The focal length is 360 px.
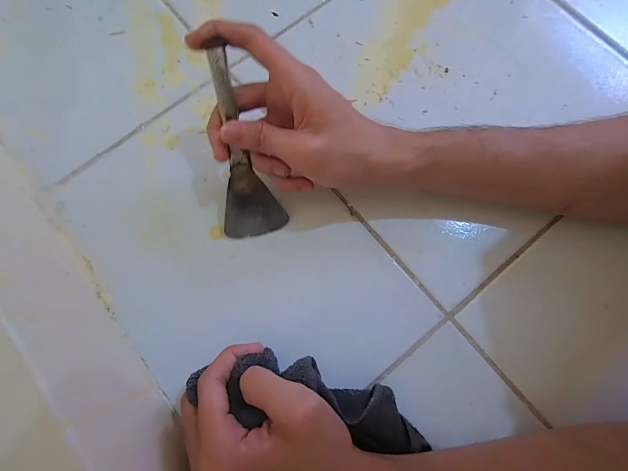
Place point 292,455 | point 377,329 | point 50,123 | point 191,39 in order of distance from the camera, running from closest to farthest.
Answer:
point 292,455
point 191,39
point 377,329
point 50,123

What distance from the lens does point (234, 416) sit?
210 millimetres

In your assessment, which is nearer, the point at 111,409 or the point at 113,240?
the point at 111,409

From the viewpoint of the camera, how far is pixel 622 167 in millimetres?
252

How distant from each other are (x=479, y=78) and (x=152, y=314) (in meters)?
0.36

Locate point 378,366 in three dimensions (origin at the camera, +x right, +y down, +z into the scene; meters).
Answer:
(0.049, 0.101, 0.276)

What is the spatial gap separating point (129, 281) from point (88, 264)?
0.04m

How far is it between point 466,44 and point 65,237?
15.71 inches

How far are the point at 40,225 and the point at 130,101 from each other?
0.14 m

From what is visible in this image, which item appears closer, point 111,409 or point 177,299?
point 111,409

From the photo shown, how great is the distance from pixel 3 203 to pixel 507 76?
461 millimetres

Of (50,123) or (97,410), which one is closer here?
(97,410)

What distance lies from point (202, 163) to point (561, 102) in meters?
0.33

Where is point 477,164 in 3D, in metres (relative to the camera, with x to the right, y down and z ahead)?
(0.115, -0.050, 0.252)

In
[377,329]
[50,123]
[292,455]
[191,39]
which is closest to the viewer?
[292,455]

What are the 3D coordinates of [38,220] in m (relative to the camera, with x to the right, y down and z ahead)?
(-0.231, -0.013, 0.299)

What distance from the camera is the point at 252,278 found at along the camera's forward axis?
0.30 metres

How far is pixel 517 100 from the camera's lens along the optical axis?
0.33 meters

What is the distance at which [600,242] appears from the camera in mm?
293

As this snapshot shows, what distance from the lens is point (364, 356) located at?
28.3 cm

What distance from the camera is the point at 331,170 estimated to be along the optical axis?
0.25 metres

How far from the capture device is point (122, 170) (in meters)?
0.32

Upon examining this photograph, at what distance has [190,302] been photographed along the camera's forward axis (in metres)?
0.29
